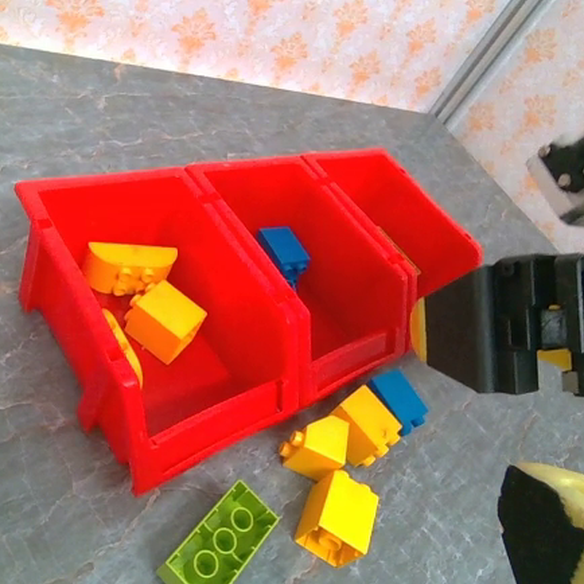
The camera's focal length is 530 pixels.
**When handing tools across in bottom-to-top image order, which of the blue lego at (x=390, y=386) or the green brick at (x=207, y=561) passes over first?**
The green brick

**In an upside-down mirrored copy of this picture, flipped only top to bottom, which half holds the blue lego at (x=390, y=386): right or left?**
Right

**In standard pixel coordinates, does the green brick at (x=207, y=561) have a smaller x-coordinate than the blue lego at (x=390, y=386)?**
Yes

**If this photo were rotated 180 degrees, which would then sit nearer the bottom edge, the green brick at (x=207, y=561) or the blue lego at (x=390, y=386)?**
The blue lego

